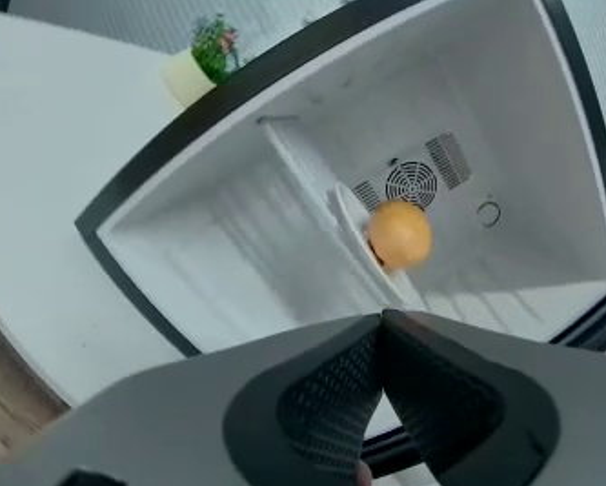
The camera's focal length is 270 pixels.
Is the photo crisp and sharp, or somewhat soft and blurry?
Somewhat soft and blurry
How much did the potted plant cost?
The photo can't tell us that.
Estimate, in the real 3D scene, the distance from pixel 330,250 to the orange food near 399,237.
About 19.7 centimetres
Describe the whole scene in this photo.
A dark two-fingered gripper points into an open, white-lined compartment with a dark rim, which looks like a small fridge. Inside, a round orange item sits on a white plate on a shelf, with a round vent grille on the wall behind. Outside, a small green plant in a pale pot stands near a white surface.
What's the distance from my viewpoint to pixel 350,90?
About 32.7 centimetres
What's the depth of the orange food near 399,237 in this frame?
About 24.4 centimetres
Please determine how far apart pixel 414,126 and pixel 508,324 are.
About 29.9 centimetres
